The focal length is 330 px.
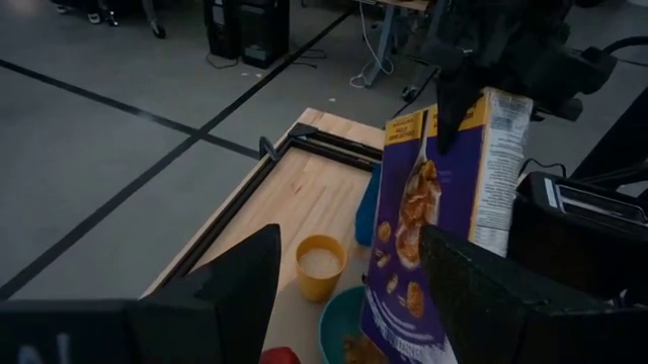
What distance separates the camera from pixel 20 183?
70.46 inches

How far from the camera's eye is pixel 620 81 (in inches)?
135.64

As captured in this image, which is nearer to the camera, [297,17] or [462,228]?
[462,228]

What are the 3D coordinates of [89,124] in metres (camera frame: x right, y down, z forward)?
(-1.608, -0.410, 2.207)

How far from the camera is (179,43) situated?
320.4cm

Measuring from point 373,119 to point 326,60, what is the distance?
3.464 ft

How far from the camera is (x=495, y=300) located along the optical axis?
6.7cm

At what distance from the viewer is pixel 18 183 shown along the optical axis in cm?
178.9

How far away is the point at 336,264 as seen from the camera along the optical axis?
1.695 feet

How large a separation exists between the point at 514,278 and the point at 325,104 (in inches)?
104.81

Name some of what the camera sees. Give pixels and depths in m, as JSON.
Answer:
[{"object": "bowl", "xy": [344, 332], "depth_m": 0.495}]

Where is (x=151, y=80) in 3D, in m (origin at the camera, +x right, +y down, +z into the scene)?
(-1.444, -0.866, 2.688)

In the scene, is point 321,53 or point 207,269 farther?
point 321,53

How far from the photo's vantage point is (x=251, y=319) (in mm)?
77

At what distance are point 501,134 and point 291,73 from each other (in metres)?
2.891

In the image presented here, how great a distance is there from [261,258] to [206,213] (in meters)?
1.796

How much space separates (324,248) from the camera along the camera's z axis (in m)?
0.529

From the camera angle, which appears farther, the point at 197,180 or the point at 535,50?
the point at 197,180
